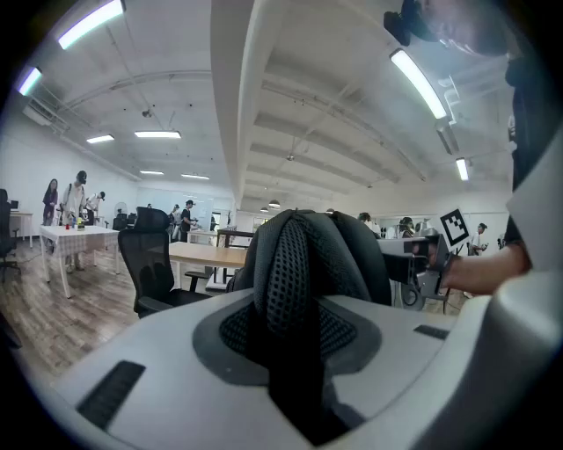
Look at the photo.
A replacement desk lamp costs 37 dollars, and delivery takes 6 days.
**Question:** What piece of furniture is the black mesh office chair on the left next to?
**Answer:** The black mesh chair is next to a table with a light wooden top.

**Question:** The spot at (333, 163) is how far from the wooden-topped bench at (207, 256) (m)? Just the number.
**Answer:** 5.18

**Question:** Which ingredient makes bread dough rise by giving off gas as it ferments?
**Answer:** Yeast

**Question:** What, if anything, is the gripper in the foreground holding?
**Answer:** Nothing that can be clearly seen.

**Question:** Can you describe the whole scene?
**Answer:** This is a wide fisheye view of a bright, white-walled room with long ceiling lights and a wood-look floor. Several people are standing around tables, and there are black office chairs on the left. A grey and black device fills the foreground, and a person is close to the camera on the right with an arm reaching in.

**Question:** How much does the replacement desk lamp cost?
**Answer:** The replacement desk lamp costs 37 dollars.

